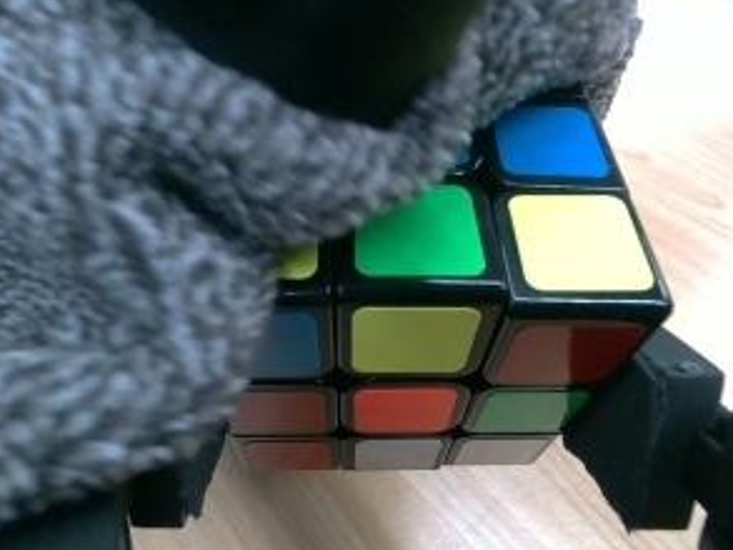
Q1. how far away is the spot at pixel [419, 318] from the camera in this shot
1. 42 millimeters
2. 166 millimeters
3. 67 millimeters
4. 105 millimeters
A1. 3.

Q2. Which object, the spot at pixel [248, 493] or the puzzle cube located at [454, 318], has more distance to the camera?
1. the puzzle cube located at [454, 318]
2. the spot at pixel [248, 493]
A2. 2.

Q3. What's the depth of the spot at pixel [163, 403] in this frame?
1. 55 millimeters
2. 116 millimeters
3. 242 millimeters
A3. 1.

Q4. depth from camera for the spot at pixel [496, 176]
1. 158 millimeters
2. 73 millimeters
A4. 2.

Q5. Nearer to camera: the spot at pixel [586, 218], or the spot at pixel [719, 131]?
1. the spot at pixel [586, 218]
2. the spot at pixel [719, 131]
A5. 1.

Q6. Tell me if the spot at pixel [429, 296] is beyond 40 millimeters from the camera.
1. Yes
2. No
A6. 1.

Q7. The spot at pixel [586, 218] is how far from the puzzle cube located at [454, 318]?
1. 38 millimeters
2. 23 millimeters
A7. 2.

